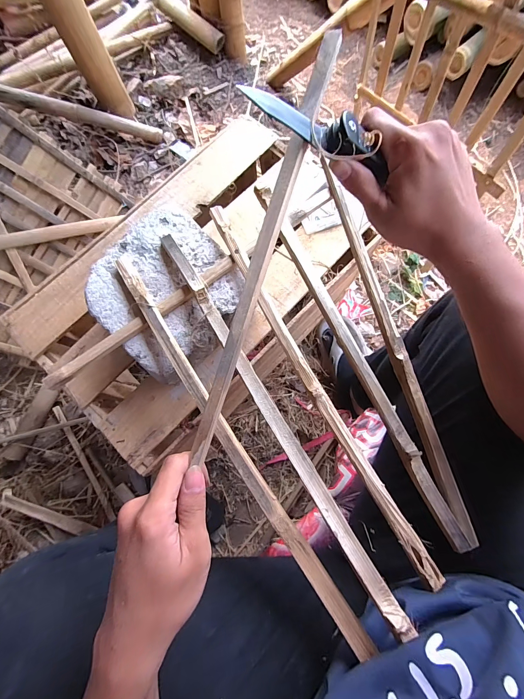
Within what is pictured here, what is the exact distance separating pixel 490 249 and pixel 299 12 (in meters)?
1.673

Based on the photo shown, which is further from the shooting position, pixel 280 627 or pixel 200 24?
pixel 200 24

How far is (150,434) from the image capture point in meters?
0.458

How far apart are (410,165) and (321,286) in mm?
175

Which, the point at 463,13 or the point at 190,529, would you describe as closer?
the point at 190,529

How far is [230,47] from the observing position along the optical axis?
107.1 cm

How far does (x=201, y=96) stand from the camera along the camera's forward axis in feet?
3.523

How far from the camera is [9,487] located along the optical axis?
73.6 centimetres

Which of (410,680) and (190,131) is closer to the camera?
(410,680)

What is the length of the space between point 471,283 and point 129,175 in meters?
1.086

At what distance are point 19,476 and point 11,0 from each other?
154.1 centimetres

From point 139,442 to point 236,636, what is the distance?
26.6cm

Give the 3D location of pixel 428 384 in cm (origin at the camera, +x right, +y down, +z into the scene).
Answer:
(20.9, 4.5, 37.5)

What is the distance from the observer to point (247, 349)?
48.8cm

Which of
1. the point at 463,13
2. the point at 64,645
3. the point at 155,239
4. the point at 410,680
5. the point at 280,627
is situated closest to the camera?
the point at 410,680

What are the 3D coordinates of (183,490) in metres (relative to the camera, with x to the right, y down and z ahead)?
(-0.060, 0.108, 0.230)

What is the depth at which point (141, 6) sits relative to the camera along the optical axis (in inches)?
42.96

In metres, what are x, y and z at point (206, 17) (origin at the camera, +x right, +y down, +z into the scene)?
(-0.190, -1.136, 1.037)

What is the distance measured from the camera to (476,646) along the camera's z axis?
22.7 centimetres

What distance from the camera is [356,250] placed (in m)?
0.402

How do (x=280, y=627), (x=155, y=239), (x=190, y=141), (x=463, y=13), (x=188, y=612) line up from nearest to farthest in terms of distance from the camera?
(x=188, y=612) → (x=280, y=627) → (x=155, y=239) → (x=463, y=13) → (x=190, y=141)

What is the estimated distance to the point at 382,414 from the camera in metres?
0.358
